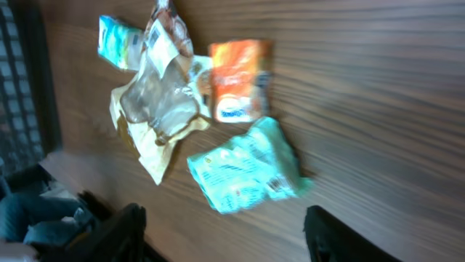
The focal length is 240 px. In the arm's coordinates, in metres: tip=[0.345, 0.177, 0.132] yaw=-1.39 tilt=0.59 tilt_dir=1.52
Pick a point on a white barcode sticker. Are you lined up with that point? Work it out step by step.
White barcode sticker: pixel (163, 52)
Where the gripper would land: (319, 130)
Offset right in the picture ≈ -0.160 m
Offset up in the picture ≈ 0.066 m
Picture right, in the arm's axes = (cos(yaw), sin(yaw)) = (cos(-1.39), sin(-1.39)) = (0.180, -0.984)
Picture up, in the arm's axes = (-sin(yaw), cos(yaw)) = (0.984, 0.180)
Move = offset right × picture right + offset up × picture up = -0.160 × (0.180, -0.984) + 0.066 × (0.984, 0.180) = (0.036, 0.169) m
Goal = tip + move = (0.345, 0.177) + (0.036, 0.169) = (0.381, 0.346) m
Length of the move = √(0.036² + 0.169²) = 0.173 m
Lined up (within 0.02 m)? 0.173 ≥ 0.02, so no
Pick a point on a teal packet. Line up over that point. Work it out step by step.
Teal packet: pixel (244, 173)
Where the gripper would land: (319, 130)
Offset right in the picture ≈ -0.062 m
Offset up in the picture ≈ -0.050 m
Picture right, in the arm's axes = (cos(yaw), sin(yaw)) = (cos(-1.39), sin(-1.39)) = (0.180, -0.984)
Picture up, in the arm's axes = (-sin(yaw), cos(yaw)) = (0.984, 0.180)
Move = offset right × picture right + offset up × picture up = -0.062 × (0.180, -0.984) + (-0.050) × (0.984, 0.180) = (-0.060, 0.052) m
Goal = tip + move = (0.345, 0.177) + (-0.060, 0.052) = (0.285, 0.229) m
Length of the move = √((-0.060)² + 0.052²) = 0.079 m
Already lined up (within 0.02 m)? 0.079 ≥ 0.02, so no
